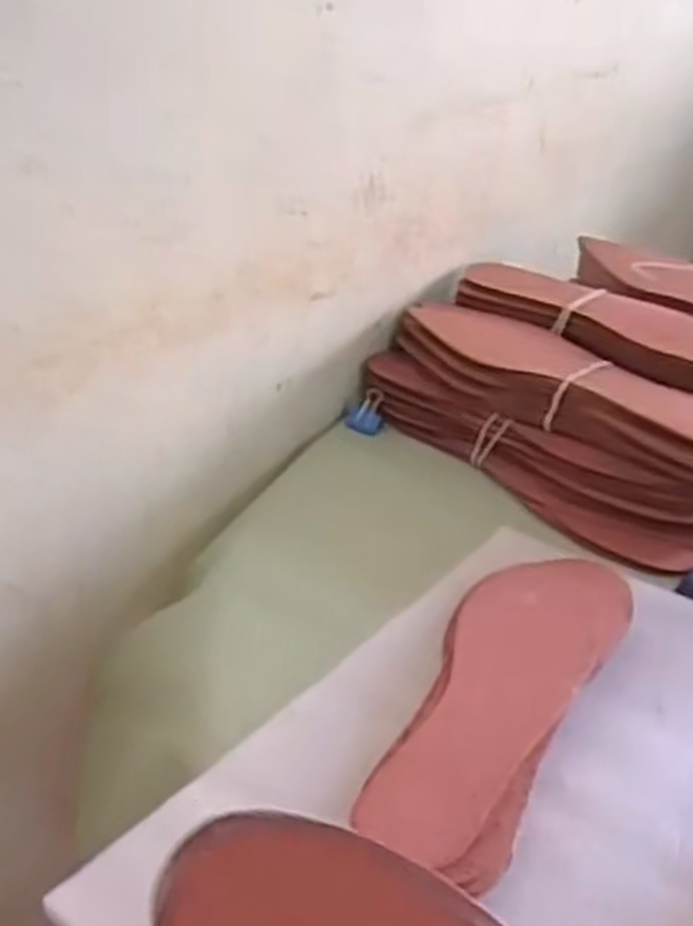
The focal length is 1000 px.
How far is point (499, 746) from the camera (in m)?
0.489
